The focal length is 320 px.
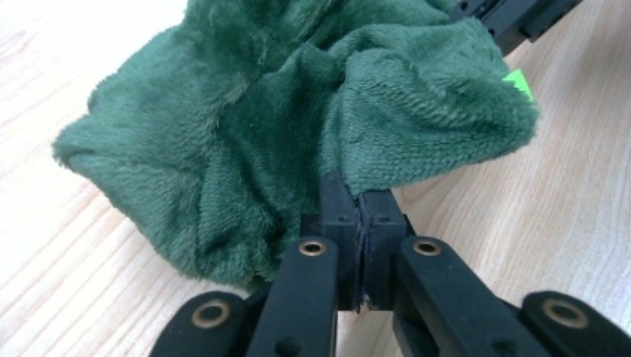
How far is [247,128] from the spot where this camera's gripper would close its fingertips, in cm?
4.3

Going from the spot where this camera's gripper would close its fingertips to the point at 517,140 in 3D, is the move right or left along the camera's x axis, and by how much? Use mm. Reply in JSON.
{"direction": "right", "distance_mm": 38}

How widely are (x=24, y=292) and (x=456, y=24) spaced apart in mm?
193

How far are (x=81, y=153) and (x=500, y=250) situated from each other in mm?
155

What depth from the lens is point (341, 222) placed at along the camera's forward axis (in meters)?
0.078

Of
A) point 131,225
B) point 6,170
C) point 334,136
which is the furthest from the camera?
point 6,170

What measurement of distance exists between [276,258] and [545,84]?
164 mm

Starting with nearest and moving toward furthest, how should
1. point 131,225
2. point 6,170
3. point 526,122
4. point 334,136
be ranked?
point 526,122
point 334,136
point 131,225
point 6,170

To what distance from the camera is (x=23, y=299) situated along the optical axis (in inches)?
5.26

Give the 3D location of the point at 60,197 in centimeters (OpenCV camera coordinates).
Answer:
(-12.5, 0.9, 15.6)

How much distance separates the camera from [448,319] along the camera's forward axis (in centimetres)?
5.1

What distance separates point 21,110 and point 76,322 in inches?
5.33

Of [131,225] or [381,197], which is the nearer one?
[381,197]

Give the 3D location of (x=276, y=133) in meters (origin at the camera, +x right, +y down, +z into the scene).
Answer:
(-0.015, -0.017, 0.120)

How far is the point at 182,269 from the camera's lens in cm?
9.6

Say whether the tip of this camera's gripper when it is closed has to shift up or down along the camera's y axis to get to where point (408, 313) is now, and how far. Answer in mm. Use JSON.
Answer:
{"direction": "down", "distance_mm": 22}

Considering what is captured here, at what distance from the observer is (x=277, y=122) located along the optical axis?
119mm

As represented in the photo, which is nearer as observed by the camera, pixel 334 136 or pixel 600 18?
pixel 334 136

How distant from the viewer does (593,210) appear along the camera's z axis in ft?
0.434

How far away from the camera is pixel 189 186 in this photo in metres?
0.108

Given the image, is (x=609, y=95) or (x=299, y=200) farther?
(x=609, y=95)

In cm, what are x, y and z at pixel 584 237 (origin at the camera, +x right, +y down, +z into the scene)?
(10.7, 2.3, 12.8)

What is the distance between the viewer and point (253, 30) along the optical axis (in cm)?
12.3

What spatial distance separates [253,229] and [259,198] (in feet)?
0.038

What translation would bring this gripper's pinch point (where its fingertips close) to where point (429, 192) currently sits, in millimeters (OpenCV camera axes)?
(40, -1, 28)

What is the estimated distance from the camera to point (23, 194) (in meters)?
0.159

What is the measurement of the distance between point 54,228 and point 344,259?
14.6 cm
